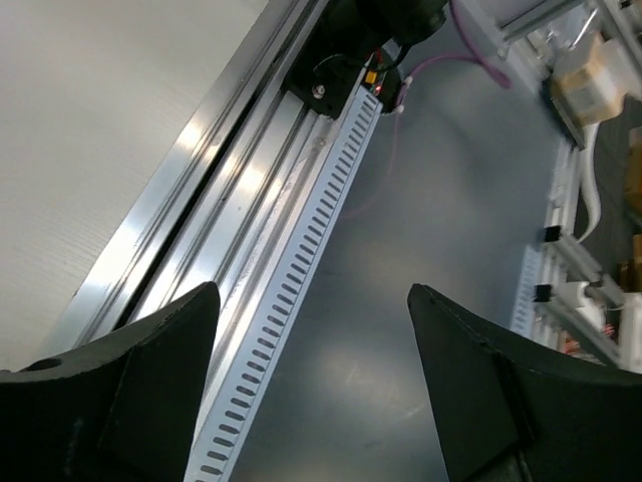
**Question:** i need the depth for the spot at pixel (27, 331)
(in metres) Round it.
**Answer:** roughly 0.26 m

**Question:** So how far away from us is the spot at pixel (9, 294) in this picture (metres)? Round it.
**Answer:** roughly 0.26 m

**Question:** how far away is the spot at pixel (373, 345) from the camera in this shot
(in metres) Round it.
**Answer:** roughly 0.42 m

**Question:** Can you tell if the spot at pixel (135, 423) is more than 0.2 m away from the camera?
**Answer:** nope

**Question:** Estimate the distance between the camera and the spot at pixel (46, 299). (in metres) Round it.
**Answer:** roughly 0.27 m

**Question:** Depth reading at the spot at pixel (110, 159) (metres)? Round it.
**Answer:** roughly 0.30 m

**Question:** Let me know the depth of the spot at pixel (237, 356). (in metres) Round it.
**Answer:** roughly 0.34 m

